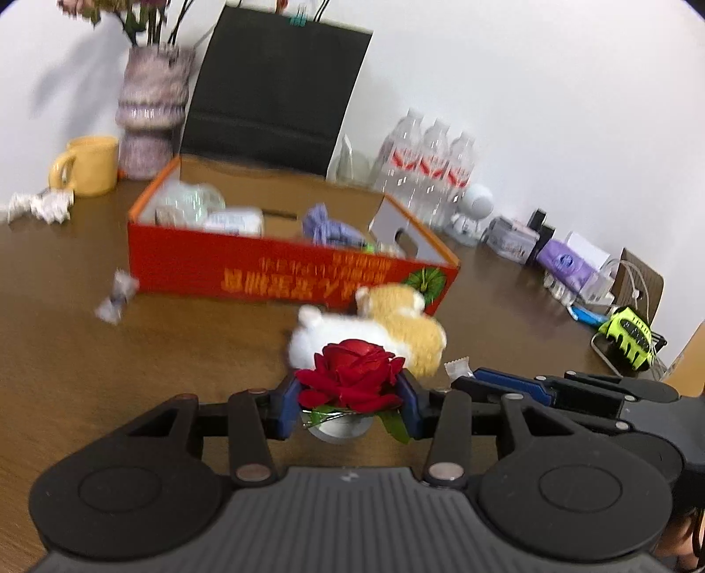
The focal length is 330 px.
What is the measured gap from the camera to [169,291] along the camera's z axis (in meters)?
0.26

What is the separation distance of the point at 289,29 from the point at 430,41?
29.1 centimetres

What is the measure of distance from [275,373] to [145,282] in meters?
0.14

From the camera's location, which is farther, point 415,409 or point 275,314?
point 275,314

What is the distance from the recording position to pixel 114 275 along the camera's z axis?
0.855ft

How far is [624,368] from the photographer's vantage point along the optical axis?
42.4 centimetres

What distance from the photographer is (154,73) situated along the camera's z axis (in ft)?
1.18

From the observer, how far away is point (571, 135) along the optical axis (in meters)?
0.64

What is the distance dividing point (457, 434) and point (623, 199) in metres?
1.16

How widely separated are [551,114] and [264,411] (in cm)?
86.6

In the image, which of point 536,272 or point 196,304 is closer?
point 196,304

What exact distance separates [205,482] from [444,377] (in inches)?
10.70

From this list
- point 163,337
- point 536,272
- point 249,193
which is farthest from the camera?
point 536,272

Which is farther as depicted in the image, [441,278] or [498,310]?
[498,310]

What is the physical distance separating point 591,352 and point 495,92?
0.57 meters

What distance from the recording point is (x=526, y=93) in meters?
0.57

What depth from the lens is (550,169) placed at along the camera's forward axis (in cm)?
69.1

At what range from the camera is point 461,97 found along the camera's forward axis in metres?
0.57

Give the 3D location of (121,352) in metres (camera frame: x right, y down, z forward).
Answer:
(-0.170, 0.043, 0.199)

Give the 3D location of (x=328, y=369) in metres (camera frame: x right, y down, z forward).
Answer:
(-0.010, 0.033, 0.145)

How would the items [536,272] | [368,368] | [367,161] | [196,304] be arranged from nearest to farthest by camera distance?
[368,368] → [196,304] → [367,161] → [536,272]

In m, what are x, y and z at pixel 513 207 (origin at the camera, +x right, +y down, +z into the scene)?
(0.413, -0.224, 0.746)

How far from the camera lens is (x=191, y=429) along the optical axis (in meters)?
0.08
